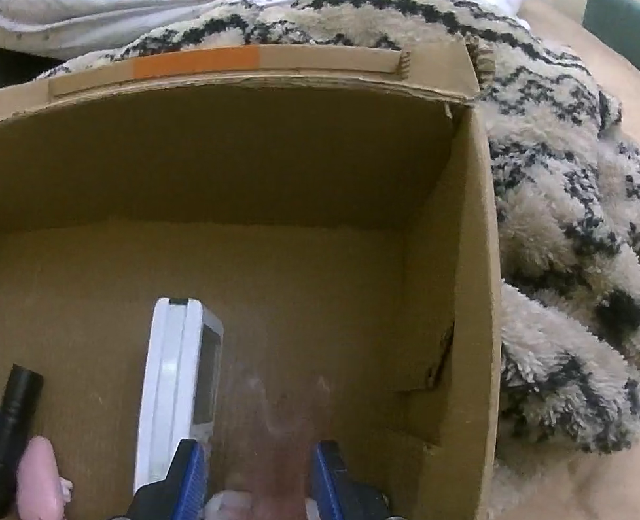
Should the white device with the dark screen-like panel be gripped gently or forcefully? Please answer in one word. Gently
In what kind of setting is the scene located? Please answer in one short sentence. The scene shows an open cardboard box surrounded by soft fabrics, including a fluffy blanket.
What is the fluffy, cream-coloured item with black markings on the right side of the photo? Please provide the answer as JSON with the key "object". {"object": "blanket"}
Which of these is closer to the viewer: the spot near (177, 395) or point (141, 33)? the spot near (177, 395)
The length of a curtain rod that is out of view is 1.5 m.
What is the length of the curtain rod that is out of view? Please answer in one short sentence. The curtain rod is 1.5 m long.
